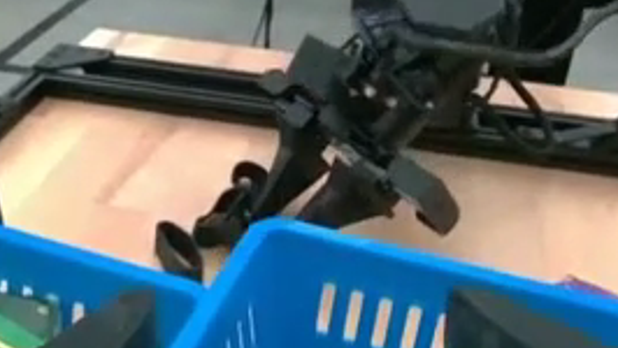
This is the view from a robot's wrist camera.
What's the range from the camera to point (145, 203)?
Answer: Roughly 55.3 centimetres.
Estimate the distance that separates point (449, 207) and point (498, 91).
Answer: It's about 30.5 centimetres.
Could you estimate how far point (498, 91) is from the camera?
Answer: Close to 75.3 centimetres.
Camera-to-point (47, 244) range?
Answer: Roughly 17.4 centimetres from the viewpoint.
